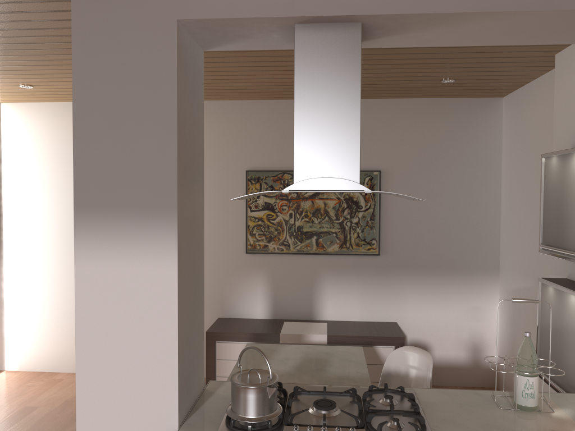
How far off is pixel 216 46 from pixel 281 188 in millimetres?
2654

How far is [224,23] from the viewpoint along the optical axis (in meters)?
1.86

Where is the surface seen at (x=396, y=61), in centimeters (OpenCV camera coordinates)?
(73, -104, 337)

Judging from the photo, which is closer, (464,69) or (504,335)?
(464,69)

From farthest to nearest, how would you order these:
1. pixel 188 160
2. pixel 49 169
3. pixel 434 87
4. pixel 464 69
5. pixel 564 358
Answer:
pixel 49 169, pixel 434 87, pixel 464 69, pixel 564 358, pixel 188 160

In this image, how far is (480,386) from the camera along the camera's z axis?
468 cm

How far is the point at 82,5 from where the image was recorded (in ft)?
6.05

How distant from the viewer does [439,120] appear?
4616mm

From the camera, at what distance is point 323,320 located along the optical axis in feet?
15.7

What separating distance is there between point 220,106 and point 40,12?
236 cm

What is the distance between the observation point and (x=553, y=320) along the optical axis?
283 centimetres

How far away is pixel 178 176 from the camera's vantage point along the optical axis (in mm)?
1852

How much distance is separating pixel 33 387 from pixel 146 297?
3.54 metres

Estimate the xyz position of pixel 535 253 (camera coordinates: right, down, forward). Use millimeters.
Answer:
(1907, 296, 3830)

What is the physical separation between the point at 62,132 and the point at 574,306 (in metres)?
4.57

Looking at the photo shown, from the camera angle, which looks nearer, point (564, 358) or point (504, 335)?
point (564, 358)

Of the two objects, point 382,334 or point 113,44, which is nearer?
point 113,44

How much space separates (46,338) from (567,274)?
4659 millimetres

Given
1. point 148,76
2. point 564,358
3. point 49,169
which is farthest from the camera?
point 49,169

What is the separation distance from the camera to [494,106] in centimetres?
457

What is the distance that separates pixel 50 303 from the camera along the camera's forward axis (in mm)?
4991

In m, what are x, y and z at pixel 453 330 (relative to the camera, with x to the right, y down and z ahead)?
(1.56, 1.08, 4.68)

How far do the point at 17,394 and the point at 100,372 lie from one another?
3.23m
